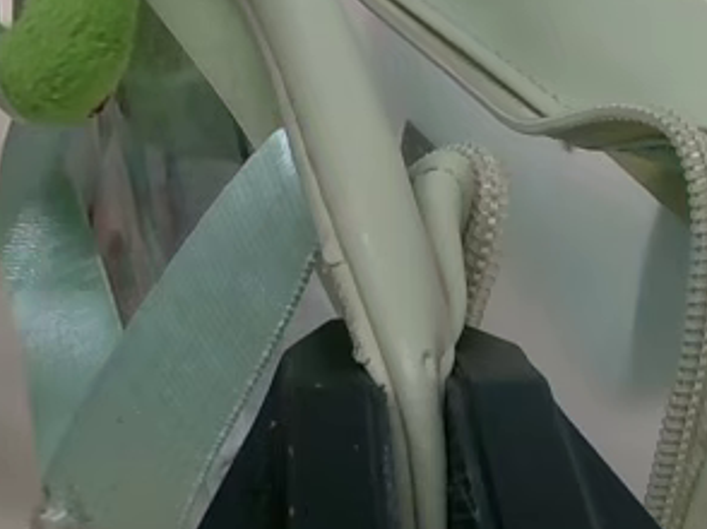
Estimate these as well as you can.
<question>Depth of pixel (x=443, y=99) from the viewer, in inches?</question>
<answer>Close to 5.5 inches.</answer>
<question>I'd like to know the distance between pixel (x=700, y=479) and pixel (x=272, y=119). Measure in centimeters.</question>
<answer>That's roughly 6.2 centimeters.</answer>
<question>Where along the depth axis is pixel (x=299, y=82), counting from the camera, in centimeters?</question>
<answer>Estimated at 10.6 centimeters.</answer>
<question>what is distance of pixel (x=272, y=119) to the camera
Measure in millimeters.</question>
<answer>It's about 116 millimeters away.</answer>
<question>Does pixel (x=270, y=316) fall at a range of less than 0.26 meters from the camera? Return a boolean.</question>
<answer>true</answer>
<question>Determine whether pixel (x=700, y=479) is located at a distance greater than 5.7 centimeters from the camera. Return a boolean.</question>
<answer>true</answer>
